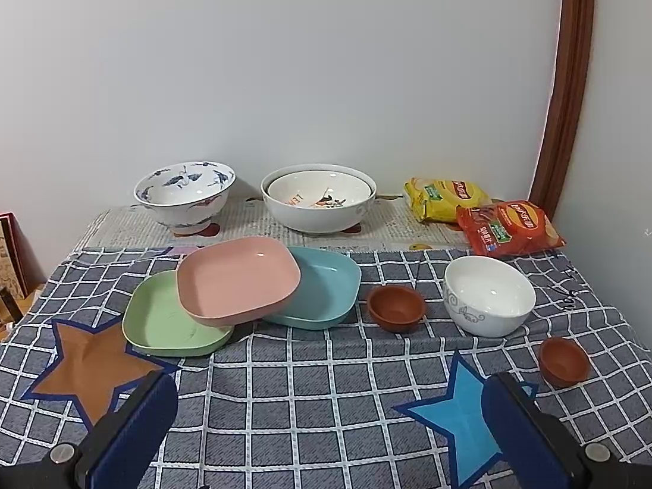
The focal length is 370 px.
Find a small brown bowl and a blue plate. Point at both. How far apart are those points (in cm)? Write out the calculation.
Small brown bowl: at (395, 308), depth ≈ 44.9 cm
Blue plate: at (325, 288), depth ≈ 49.5 cm
Difference across the image ≈ 9.1 cm
Depth difference = 49.5 − 44.9 = 4.6 cm
Straight-line distance = √(difference across the image² + depth difference²) = √(9.1² + 4.6²) = 10.2 cm
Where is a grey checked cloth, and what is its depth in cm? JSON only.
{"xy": [337, 451], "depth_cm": 30.6}
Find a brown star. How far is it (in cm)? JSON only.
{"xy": [96, 369], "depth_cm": 34.9}
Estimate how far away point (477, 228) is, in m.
0.56
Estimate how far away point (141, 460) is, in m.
0.08
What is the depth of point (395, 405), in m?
0.35
